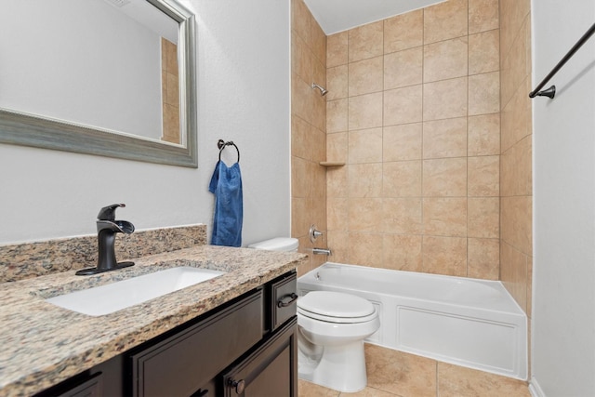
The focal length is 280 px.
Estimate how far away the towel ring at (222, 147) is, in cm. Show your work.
Edges: (220, 139), (220, 160)
True size ≈ 11.0 cm
Size in pixels = 160 - 139 = 21 px
Distance from the camera = focal length * true size / size in pixels = 280 * 11.0 / 21 = 146.7 cm
